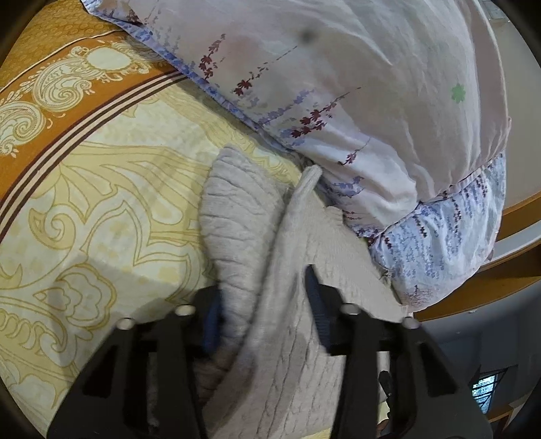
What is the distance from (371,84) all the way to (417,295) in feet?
1.472

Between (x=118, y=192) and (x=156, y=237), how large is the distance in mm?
34

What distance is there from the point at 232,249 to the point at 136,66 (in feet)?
0.566

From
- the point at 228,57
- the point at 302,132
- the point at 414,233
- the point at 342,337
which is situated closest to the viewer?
the point at 342,337

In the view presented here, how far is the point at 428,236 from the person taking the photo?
0.914 feet

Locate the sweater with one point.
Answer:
(291, 257)

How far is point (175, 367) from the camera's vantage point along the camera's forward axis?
1.84 inches

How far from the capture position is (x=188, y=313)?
0.238 feet

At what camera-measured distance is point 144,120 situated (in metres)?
0.112

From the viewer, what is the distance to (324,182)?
231 millimetres

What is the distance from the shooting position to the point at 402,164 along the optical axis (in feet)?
0.663

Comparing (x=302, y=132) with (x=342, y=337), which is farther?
(x=302, y=132)

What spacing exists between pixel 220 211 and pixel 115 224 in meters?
0.059

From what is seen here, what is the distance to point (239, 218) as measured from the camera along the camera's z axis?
116mm

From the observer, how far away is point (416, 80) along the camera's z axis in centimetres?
10.8

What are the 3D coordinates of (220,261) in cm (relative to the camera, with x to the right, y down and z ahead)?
(-2.4, 2.0, 10.0)

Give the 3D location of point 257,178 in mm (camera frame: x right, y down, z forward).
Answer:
(-8, -29, 141)

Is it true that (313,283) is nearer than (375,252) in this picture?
Yes
